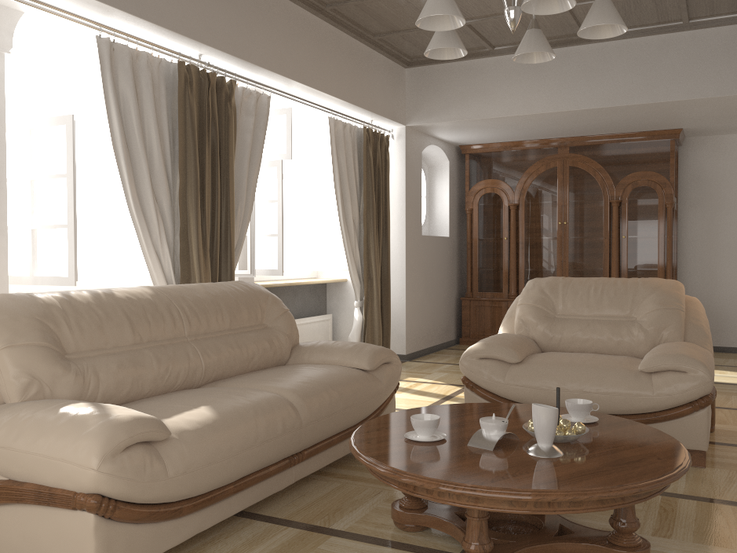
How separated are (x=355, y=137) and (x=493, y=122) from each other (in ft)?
4.50

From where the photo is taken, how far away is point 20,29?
3890 mm

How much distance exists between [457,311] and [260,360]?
4.89 metres

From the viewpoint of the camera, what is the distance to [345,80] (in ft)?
18.7

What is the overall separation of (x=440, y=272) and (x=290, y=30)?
3475 millimetres

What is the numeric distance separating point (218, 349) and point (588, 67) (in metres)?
4.33

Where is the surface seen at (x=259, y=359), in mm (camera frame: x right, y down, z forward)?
(-550, 418, 3517)

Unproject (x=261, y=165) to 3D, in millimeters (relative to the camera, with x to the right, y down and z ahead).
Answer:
(-859, -894, 5611)

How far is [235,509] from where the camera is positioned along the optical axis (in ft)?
8.48

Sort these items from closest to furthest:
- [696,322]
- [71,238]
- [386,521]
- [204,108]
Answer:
[386,521] → [71,238] → [696,322] → [204,108]

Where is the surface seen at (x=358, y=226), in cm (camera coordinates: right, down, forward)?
(-9, -45, 630)

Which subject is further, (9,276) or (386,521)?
(9,276)

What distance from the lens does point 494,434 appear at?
2.36 metres

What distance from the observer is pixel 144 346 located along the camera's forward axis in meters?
2.93

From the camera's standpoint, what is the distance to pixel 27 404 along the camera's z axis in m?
2.27

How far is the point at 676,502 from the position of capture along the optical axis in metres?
2.91

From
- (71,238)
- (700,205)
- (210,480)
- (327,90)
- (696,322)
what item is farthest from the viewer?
(700,205)

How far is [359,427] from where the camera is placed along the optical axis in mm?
2619

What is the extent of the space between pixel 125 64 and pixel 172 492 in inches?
101

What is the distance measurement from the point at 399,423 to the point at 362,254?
3.87m

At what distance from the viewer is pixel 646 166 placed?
7.14m

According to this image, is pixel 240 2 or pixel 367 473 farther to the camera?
pixel 240 2

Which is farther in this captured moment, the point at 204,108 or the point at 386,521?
the point at 204,108
